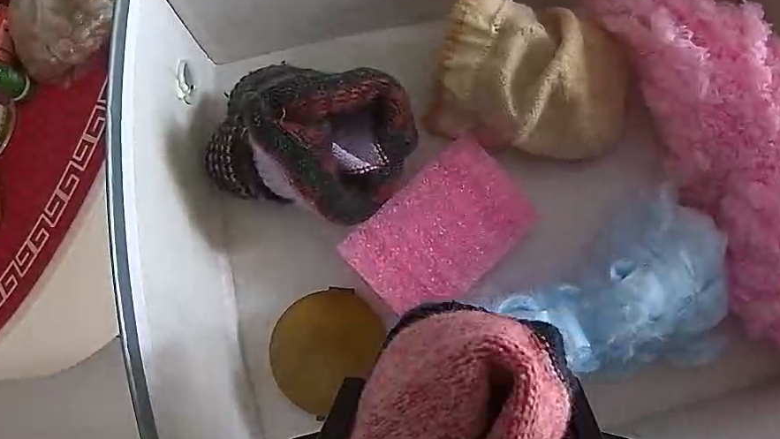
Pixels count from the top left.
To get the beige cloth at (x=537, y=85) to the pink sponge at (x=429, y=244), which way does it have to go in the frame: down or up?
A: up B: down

B

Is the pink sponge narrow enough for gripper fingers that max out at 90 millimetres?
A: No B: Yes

B

